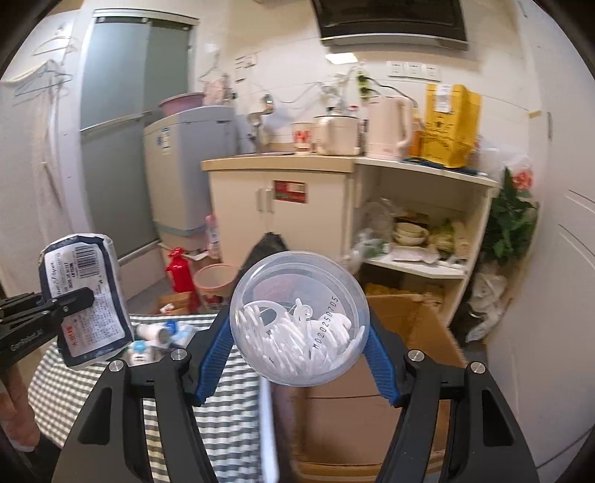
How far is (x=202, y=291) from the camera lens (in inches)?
41.75

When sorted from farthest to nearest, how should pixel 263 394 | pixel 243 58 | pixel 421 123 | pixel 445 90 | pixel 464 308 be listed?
pixel 243 58, pixel 464 308, pixel 421 123, pixel 445 90, pixel 263 394

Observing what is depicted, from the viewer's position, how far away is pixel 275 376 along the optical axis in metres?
0.084

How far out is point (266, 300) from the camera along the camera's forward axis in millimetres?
101

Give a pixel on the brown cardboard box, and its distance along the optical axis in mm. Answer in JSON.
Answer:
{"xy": [420, 334], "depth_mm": 361}

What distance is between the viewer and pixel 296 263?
0.366 ft

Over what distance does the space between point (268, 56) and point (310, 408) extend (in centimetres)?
159.9

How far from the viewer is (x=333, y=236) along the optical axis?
2.744ft

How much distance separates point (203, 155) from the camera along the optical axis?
107.0 cm

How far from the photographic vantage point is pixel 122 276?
3.927 feet

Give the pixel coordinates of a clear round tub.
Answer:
[299, 321]

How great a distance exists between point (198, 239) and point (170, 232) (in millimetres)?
208

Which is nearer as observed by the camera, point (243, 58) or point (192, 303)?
point (192, 303)

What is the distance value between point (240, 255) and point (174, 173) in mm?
554

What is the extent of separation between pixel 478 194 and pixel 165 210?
1.542 meters

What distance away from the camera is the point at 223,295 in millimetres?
1078

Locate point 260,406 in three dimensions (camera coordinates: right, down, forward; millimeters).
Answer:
(-53, 230, 278)

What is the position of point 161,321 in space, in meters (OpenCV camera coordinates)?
(-0.313, 0.165, 0.445)

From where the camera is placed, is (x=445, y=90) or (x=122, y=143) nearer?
(x=445, y=90)
